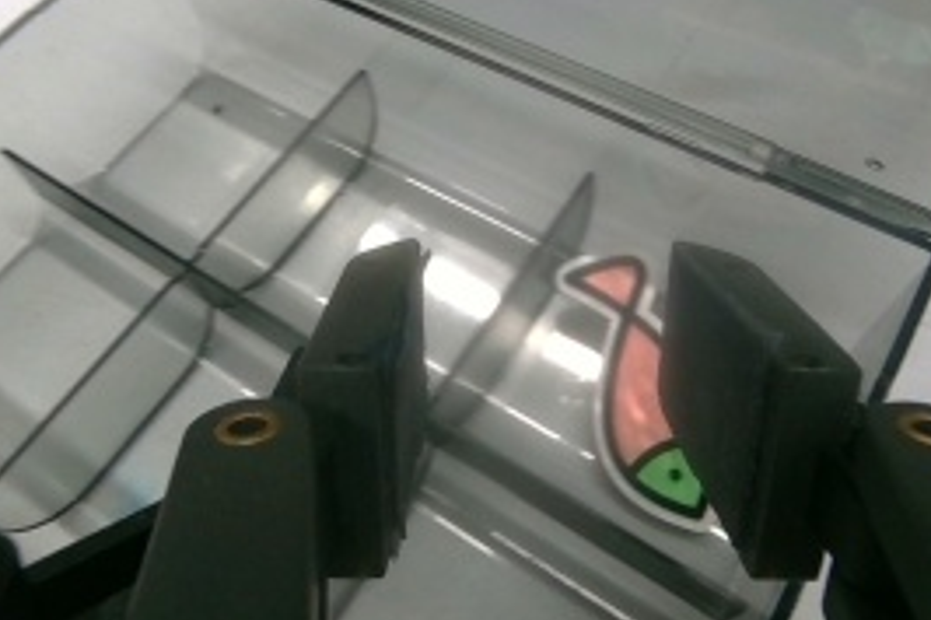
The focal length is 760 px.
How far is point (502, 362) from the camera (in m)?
0.157
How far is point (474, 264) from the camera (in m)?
0.172
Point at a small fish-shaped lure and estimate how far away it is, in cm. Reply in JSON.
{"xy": [603, 281], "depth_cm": 16.7}
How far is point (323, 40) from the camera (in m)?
0.181
